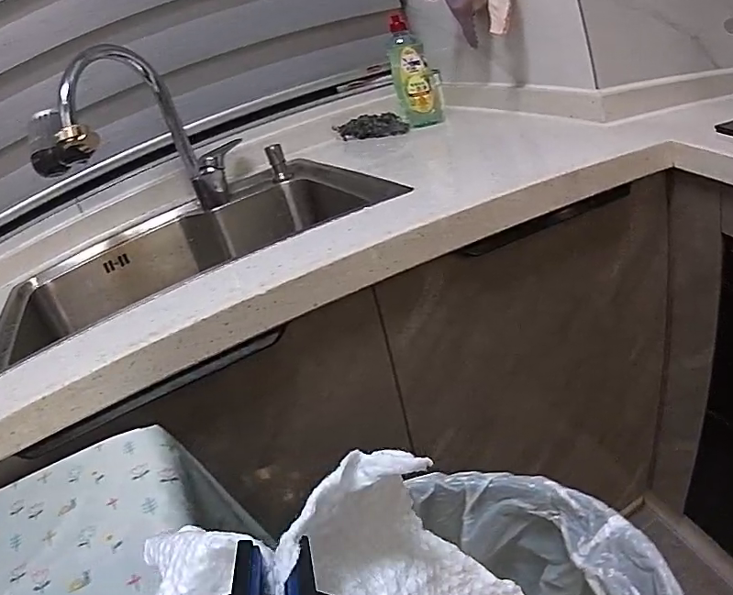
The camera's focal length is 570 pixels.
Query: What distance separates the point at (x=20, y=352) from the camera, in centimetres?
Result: Roughly 66.3 cm from the viewpoint.
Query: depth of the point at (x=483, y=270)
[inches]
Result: The camera is 25.9 in from the point at (x=483, y=270).
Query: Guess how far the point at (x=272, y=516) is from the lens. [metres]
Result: The depth is 0.639 m.
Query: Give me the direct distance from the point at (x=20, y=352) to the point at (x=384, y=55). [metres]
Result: Close to 0.941 m.
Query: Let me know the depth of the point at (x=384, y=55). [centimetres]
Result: Looks like 117.8 cm.
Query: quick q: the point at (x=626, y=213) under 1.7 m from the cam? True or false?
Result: True
